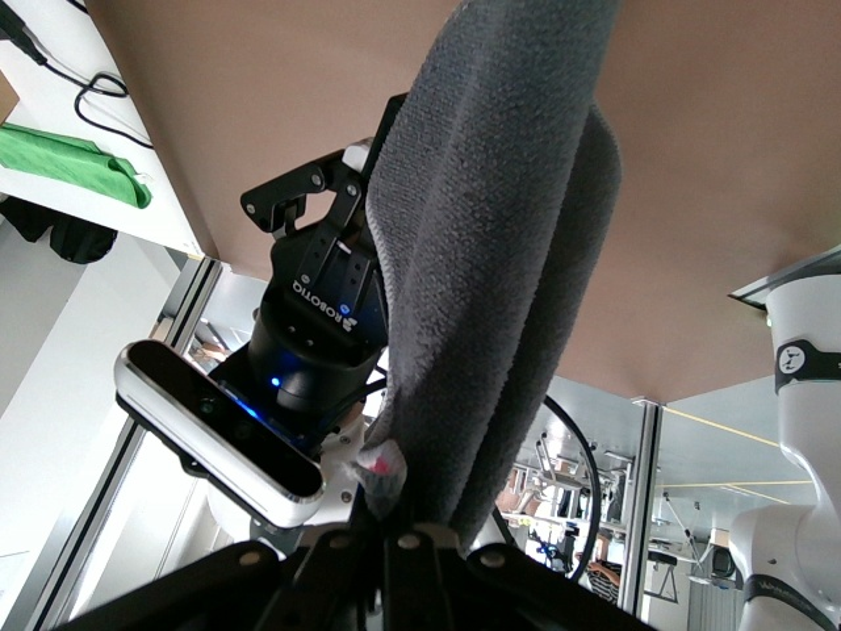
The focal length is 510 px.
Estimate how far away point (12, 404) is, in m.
2.098
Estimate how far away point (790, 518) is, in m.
0.603
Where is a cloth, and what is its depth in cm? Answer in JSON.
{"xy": [494, 180], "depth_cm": 13.6}
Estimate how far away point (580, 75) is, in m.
0.134
